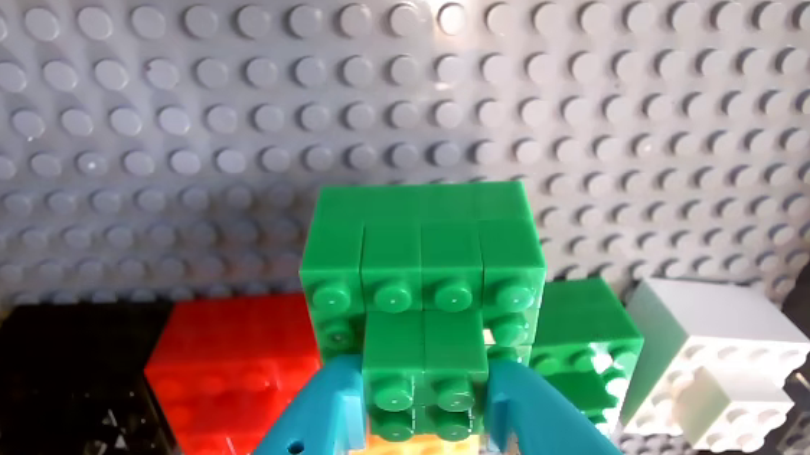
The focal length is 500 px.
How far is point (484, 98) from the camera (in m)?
0.085
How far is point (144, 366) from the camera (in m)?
0.089
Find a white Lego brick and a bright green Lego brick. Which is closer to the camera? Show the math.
White Lego brick: at (727, 411), depth ≈ 9.5 cm
Bright green Lego brick: at (450, 252), depth ≈ 6.1 cm
Comparison: 6.1 < 9.5
Closer: bright green Lego brick
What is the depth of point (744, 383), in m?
0.098
